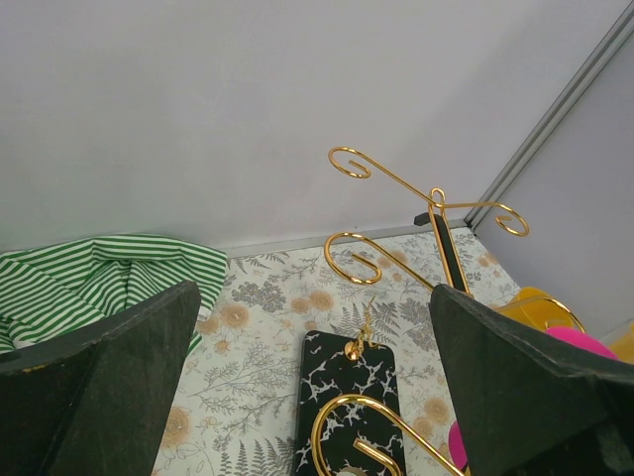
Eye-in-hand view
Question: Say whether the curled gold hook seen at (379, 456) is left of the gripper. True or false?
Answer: false

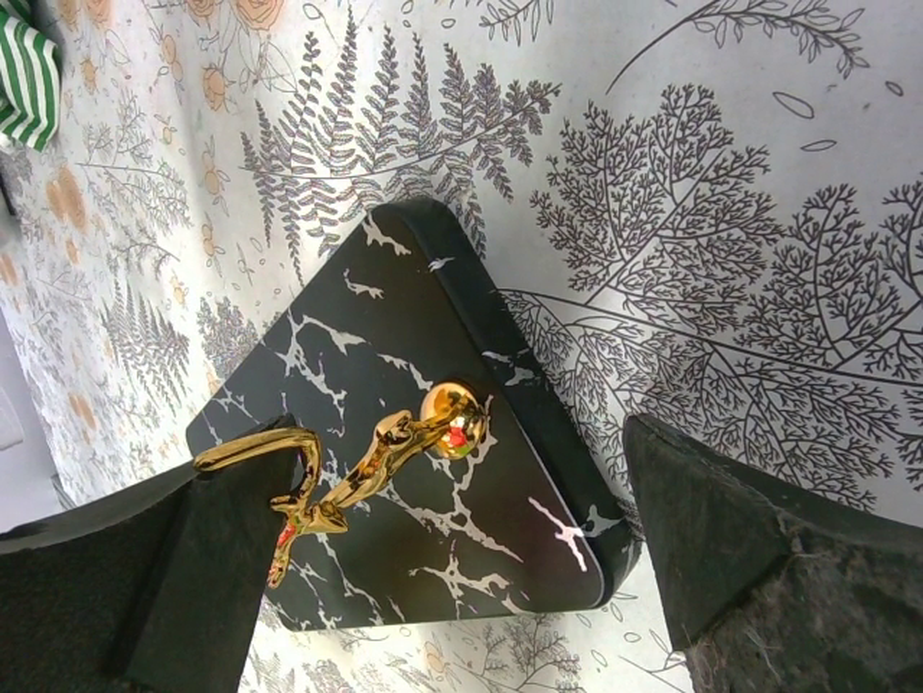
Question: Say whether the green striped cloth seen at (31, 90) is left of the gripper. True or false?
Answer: true

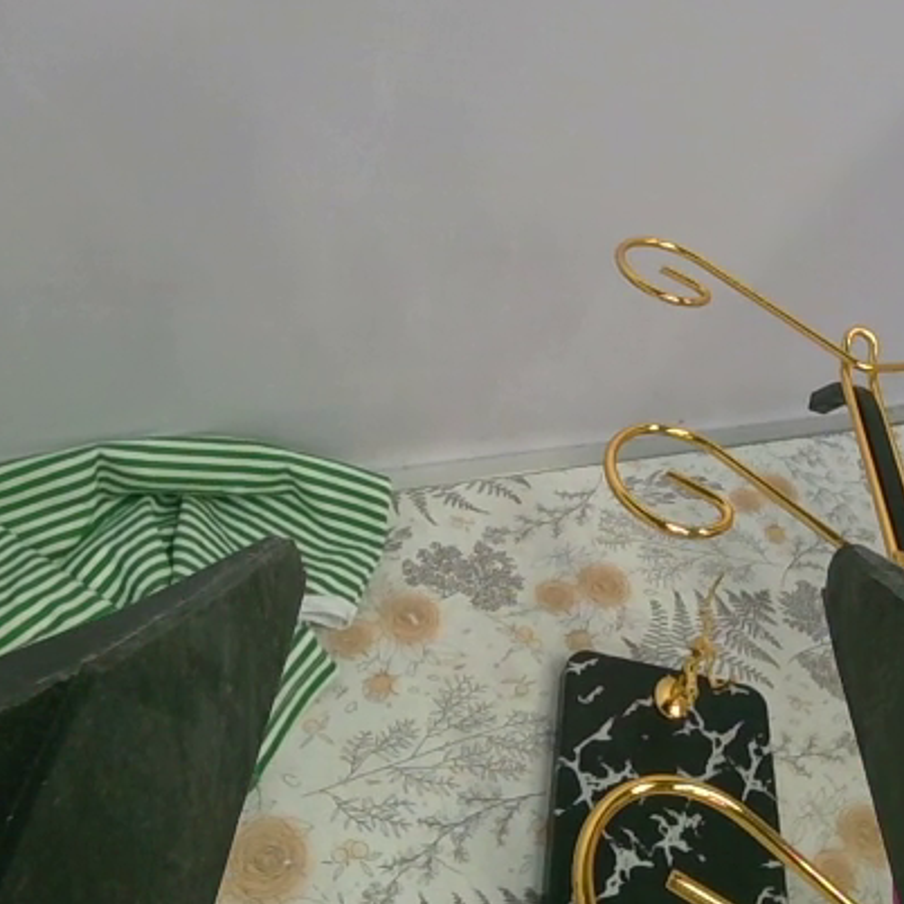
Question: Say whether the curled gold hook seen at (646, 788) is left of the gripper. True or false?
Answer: false

